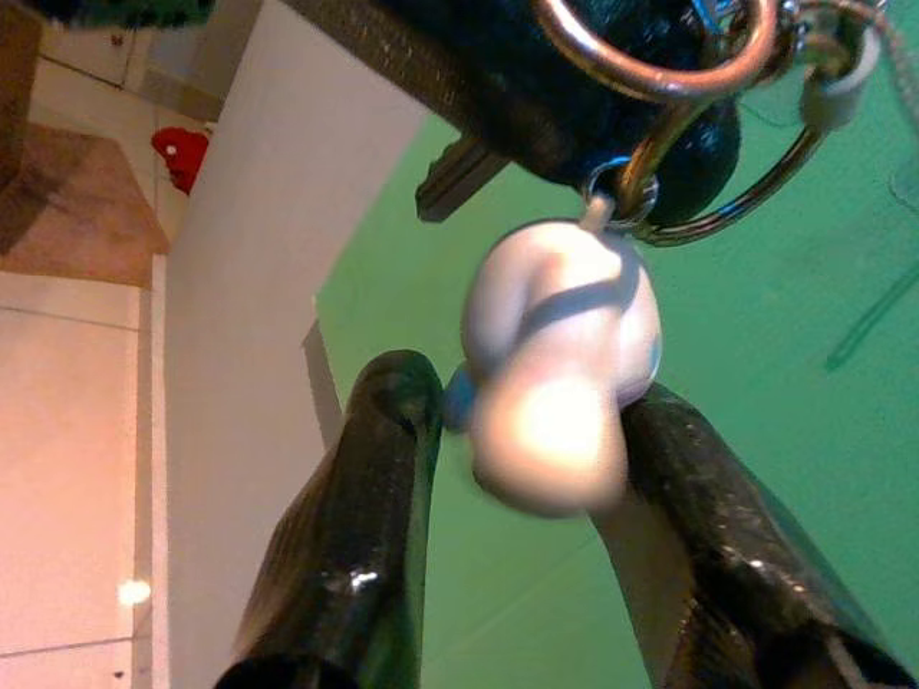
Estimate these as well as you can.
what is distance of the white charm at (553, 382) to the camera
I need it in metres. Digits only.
0.07

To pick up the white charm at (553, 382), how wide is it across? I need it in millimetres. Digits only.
25

